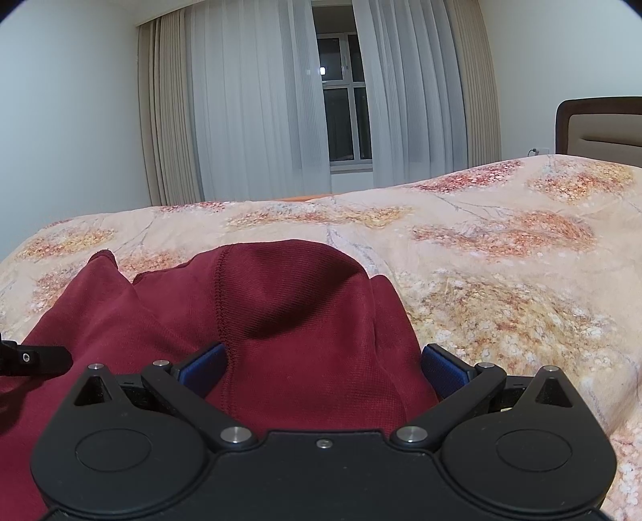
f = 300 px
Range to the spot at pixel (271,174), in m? The camera sees the spot at pixel (271,174) at a depth of 2.407m.
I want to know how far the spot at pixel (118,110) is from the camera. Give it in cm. The camera sees the spot at pixel (118,110) at a depth of 175.8cm.
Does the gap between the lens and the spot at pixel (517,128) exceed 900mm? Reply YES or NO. YES.
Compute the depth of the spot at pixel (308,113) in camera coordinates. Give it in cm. Measured from the camera, the spot at pixel (308,113) is 222.0cm away.
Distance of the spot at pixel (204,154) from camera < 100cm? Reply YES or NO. NO.
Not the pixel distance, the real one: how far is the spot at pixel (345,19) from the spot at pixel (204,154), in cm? The actual distance between the spot at pixel (345,19) and the spot at pixel (204,154) is close to 192.5cm.
